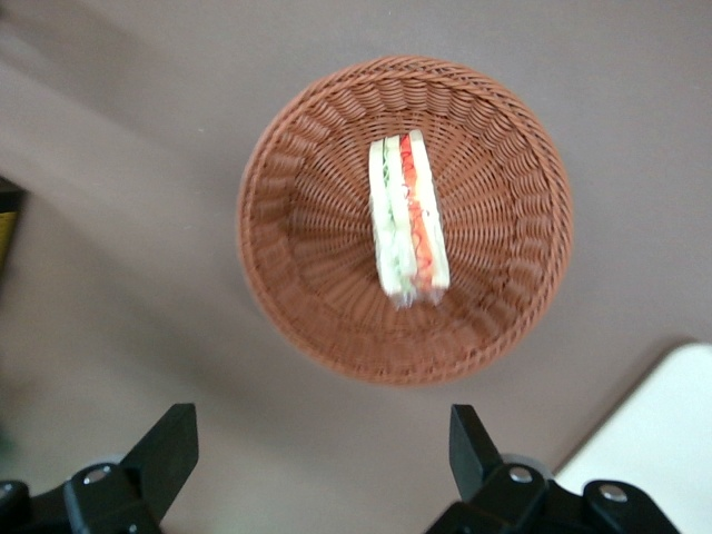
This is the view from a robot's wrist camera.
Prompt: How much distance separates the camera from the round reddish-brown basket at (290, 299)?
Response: About 0.433 m

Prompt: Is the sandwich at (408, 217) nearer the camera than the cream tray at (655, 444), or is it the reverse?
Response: The sandwich

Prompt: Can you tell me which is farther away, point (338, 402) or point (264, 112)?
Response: Point (338, 402)

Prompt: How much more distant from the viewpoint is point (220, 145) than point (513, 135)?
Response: About 0.068 m

